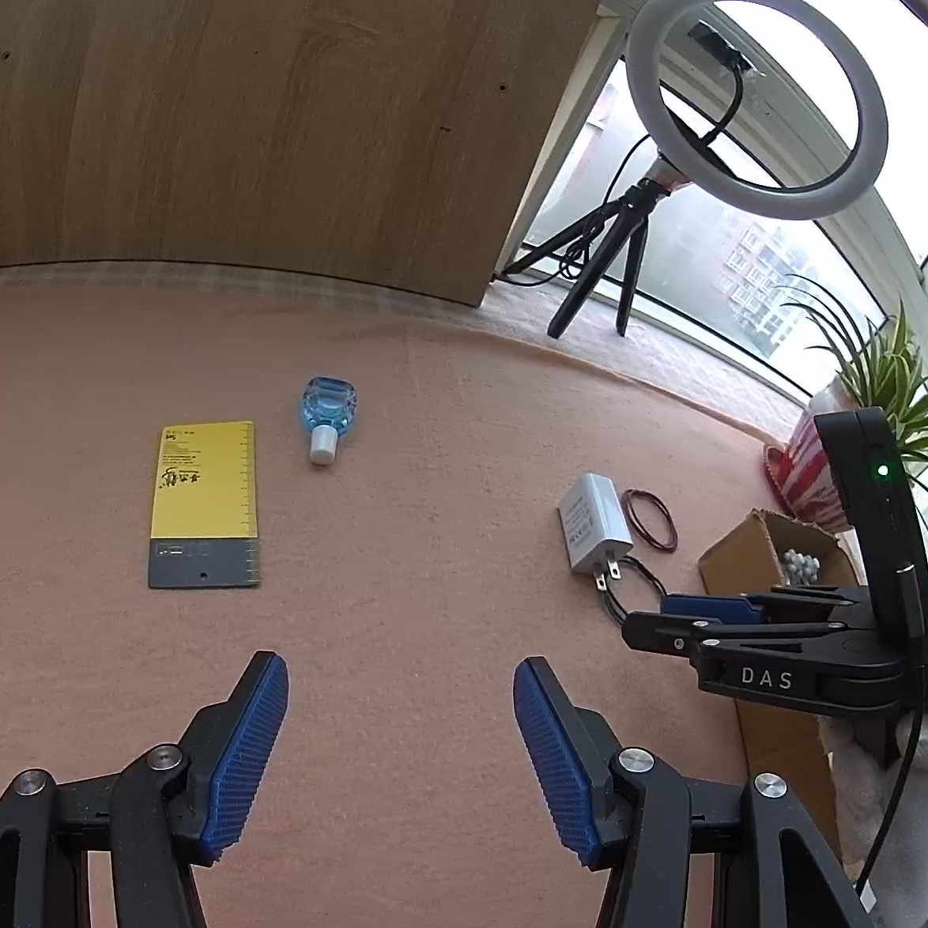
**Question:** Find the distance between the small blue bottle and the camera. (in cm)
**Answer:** 26.1 cm

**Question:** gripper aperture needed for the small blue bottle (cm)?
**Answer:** 2.8 cm

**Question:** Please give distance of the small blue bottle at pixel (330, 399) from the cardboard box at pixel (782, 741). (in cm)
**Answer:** 33.7 cm

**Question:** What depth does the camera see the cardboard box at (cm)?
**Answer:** 20.3 cm

